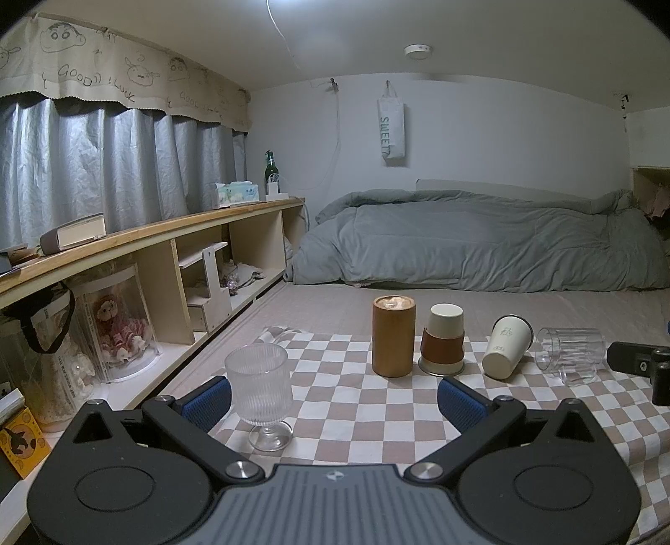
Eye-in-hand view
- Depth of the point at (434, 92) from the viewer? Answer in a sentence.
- Its depth is about 1.21 m.
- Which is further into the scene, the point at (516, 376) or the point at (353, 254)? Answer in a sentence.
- It would be the point at (353, 254).
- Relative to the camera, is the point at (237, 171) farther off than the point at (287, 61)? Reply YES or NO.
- YES
